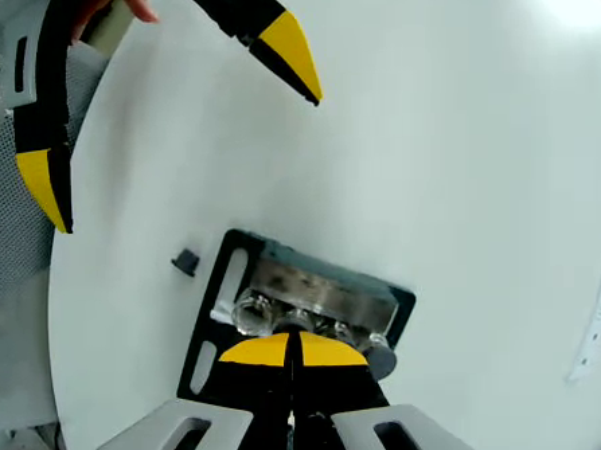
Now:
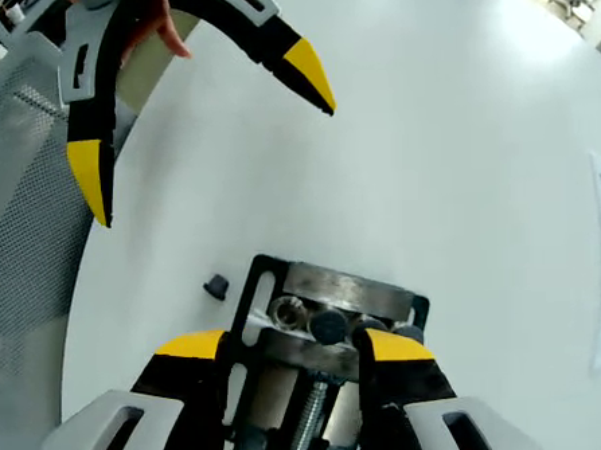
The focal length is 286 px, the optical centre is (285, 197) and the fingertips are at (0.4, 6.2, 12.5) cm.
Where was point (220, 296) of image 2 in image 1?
[190, 273]
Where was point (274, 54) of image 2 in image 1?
[250, 30]
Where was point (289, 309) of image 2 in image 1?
[255, 310]
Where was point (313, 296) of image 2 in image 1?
[283, 296]
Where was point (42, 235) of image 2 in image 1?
[17, 202]
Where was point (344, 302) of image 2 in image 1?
[317, 306]
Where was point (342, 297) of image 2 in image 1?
[315, 300]
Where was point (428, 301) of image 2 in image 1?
[414, 298]
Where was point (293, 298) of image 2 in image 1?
[260, 299]
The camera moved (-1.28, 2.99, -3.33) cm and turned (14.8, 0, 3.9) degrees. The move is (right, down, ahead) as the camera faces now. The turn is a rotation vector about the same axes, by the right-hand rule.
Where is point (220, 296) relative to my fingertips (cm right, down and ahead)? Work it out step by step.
In image 1: (190, 273)
Lens distortion: small
Without the rotation = (190, 273) rotated by (-14.8, 0, -3.9) degrees = (188, 367)
Disparity in y = 367 - 296 = 71 px
Pixels from centre = 367 - 197 = 170 px
Depth = (focal length * move down - pixels from centre * move ahead) / disparity = (286 * 2.99 - 170 * (-3.33)) / 71 = (855.14 - (-566.1)) / 71 = 1421.24 / 71 = 20.0 cm
Right of the camera ≈ -4.8 cm
Down from the camera ≈ 7.4 cm
Offset = (right, down, depth) - fingertips = (-4.8, 7.4, 20.0) - (0.4, 6.2, 12.5) = (-5.2, 1.2, 7.5) cm
Between the fingers? no
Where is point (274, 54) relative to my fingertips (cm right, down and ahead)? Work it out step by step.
In image 1: (250, 30)
Lens distortion: too large to triangulate
Estimated depth ≈ 15.3 cm
Right of the camera ≈ -0.6 cm
Down from the camera ≈ -8.4 cm
Offset = (right, down, depth) - fingertips = (-0.6, -8.4, 15.3) - (0.4, 6.2, 12.5) = (-1.0, -14.6, 2.8) cm
Between the fingers? no
